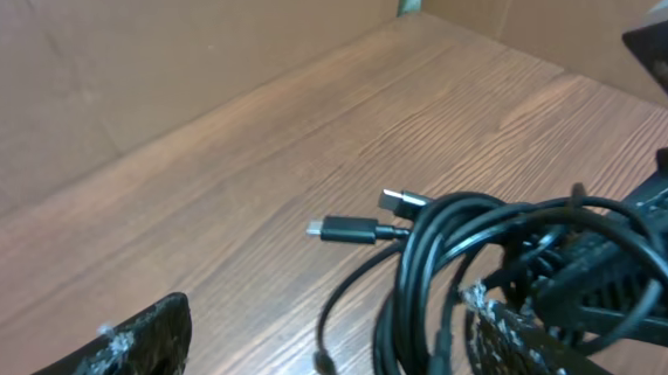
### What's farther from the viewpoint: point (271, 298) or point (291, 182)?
point (291, 182)

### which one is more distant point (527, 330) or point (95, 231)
point (95, 231)

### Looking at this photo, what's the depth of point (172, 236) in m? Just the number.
0.499

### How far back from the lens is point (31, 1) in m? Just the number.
0.426

